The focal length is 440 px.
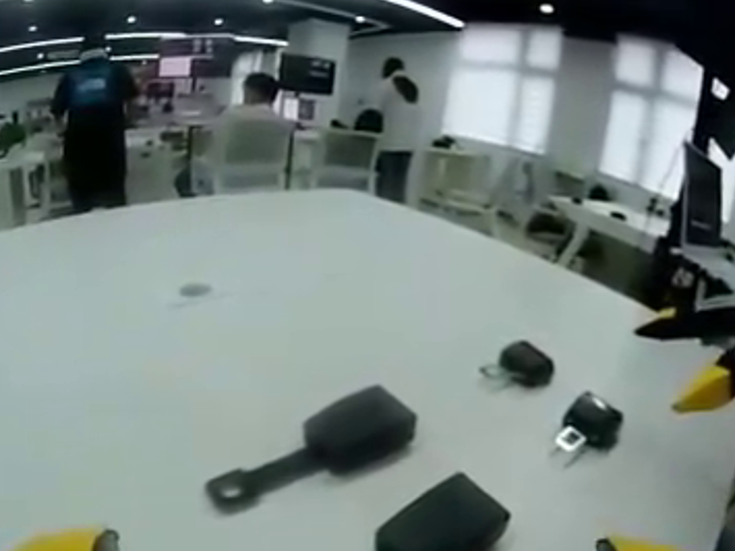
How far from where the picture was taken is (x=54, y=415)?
0.922ft

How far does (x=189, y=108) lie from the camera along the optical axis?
11.270 feet

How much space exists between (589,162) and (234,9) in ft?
15.864

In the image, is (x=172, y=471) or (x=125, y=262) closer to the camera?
(x=172, y=471)

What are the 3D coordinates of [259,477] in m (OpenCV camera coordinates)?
(-0.071, 0.132, 0.262)

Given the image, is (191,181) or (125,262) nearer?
(125,262)

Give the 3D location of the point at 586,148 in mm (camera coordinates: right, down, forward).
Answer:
(2301, -1402, 4126)

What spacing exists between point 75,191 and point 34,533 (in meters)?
2.708

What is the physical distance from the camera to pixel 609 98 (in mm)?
3862

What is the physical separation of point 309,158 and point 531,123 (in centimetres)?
255.5

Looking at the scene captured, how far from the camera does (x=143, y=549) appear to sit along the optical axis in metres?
0.194

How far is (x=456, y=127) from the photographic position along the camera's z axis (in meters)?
5.166

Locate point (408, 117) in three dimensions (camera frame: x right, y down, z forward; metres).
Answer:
(0.455, -1.727, 4.566)

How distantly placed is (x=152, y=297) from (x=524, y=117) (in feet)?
16.092

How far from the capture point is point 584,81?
158.09 inches

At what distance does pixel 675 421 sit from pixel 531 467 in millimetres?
227

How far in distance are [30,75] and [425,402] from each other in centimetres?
626.1

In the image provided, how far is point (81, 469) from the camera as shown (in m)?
0.238

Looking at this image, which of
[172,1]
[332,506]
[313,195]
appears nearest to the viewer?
[332,506]

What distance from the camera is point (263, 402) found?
0.347m

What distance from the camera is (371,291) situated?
1.972 feet

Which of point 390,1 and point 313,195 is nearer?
point 313,195

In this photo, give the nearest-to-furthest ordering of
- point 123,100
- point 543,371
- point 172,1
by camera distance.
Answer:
point 543,371, point 123,100, point 172,1
